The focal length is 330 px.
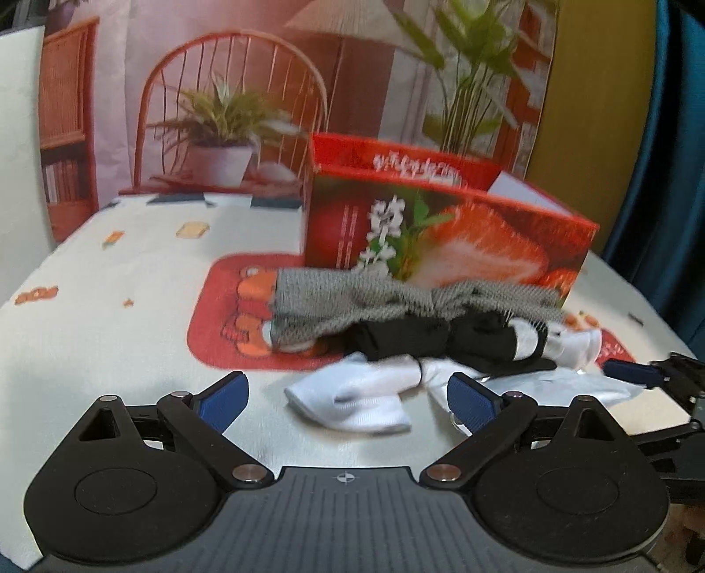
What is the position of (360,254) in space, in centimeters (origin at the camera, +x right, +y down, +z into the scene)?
(1.1, -3.6, 25.6)

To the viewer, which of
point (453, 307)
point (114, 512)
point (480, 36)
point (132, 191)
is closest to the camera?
point (114, 512)

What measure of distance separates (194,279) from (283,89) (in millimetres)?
435

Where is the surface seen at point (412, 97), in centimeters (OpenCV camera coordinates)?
(13.0, -40.0, 55.1)

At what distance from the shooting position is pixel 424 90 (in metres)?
0.54

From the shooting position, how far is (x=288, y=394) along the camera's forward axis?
0.647 feet

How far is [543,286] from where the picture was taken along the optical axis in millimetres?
295

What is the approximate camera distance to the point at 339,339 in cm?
25.6

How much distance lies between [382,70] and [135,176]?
0.56m

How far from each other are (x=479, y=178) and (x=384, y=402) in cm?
37.6

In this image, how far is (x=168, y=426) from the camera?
7.6cm

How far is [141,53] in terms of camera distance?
0.41 metres

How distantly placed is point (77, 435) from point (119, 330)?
0.20 m

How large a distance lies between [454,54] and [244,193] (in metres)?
0.52

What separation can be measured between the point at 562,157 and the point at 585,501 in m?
0.82

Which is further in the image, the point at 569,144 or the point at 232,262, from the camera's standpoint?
the point at 569,144

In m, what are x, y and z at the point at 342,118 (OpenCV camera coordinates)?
(-0.007, -0.352, 0.570)

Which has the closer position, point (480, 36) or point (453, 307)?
point (453, 307)

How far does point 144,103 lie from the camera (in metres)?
0.48

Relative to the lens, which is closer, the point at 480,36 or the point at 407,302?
the point at 407,302

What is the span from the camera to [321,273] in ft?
0.78

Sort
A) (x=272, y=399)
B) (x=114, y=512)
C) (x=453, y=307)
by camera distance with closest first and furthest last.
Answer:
(x=114, y=512) → (x=272, y=399) → (x=453, y=307)

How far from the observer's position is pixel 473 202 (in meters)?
0.24
